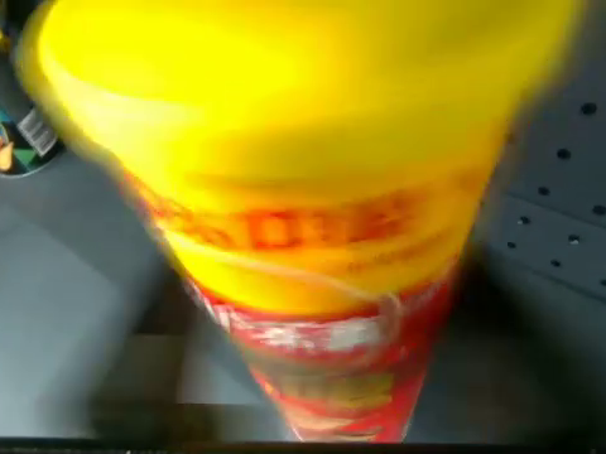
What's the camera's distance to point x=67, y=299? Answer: About 27.3 cm.
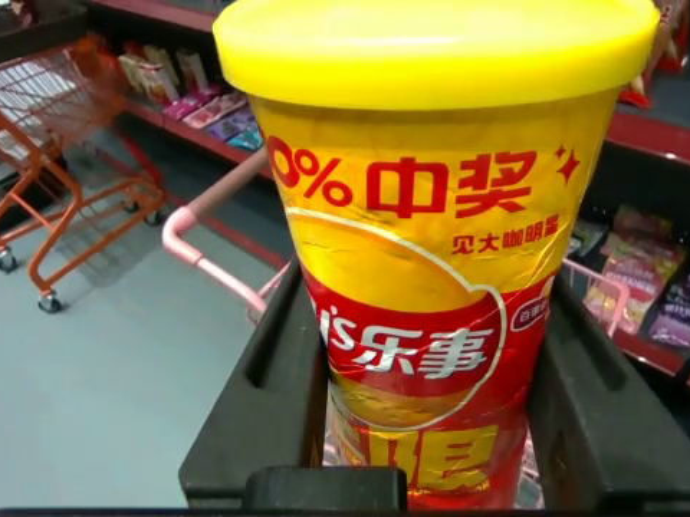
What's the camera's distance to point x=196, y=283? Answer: About 186.1 cm.
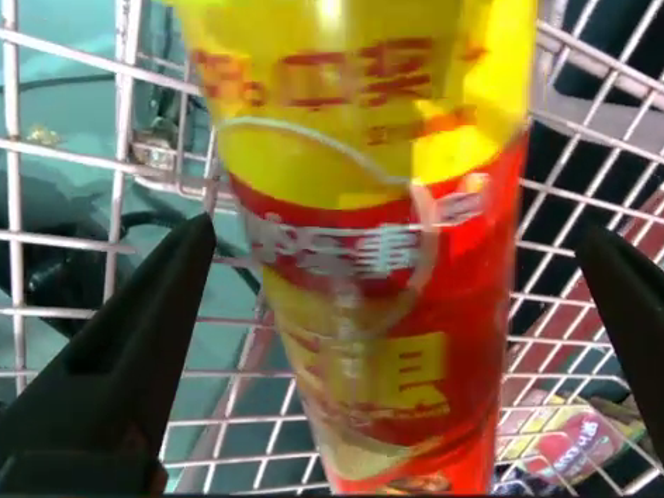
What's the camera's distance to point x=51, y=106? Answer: About 63.0 cm.
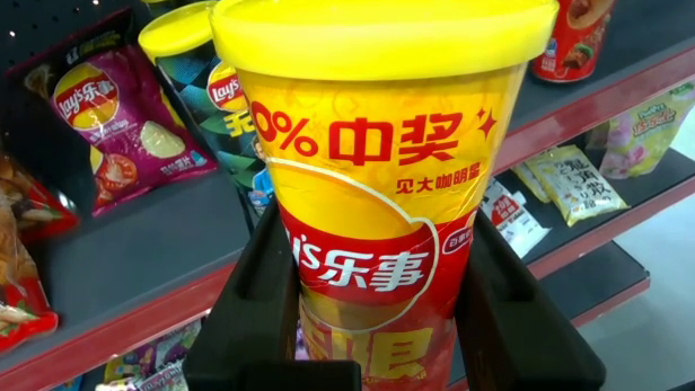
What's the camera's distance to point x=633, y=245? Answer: About 125.8 cm.
